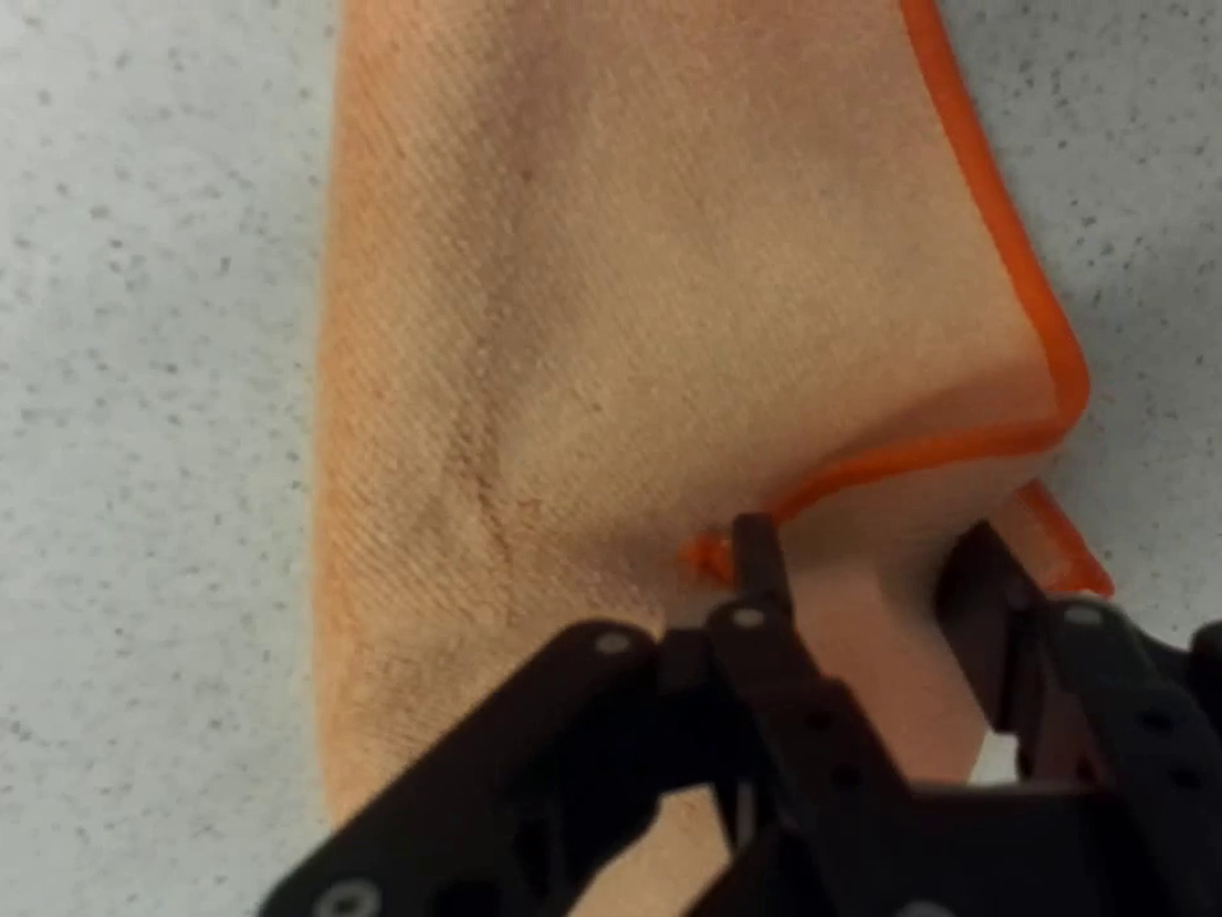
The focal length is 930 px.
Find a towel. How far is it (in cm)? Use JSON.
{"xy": [691, 316], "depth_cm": 16.5}
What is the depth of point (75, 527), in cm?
16.3
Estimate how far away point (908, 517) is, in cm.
19.7
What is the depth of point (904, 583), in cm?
20.1
